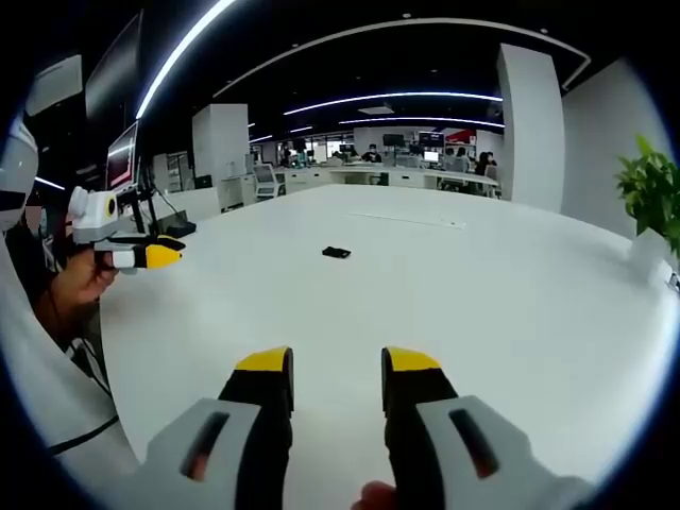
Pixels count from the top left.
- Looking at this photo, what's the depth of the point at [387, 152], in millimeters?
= 5254
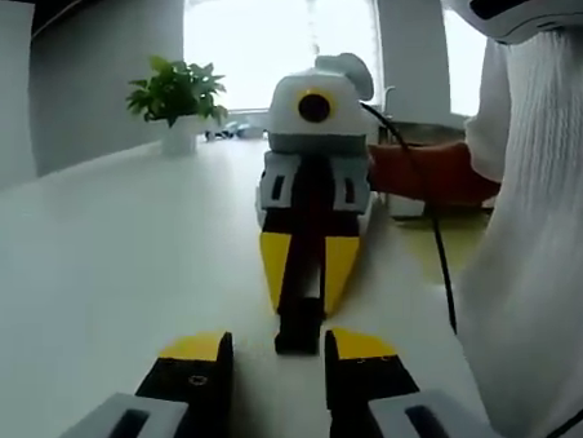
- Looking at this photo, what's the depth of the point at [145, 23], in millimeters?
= 1864
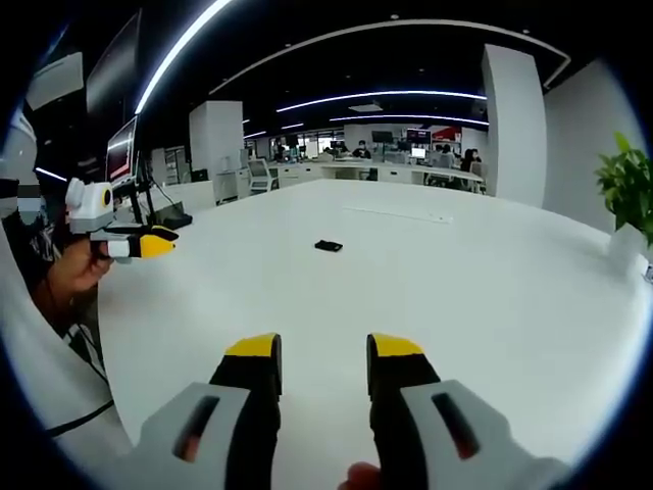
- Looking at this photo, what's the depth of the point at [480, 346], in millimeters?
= 138
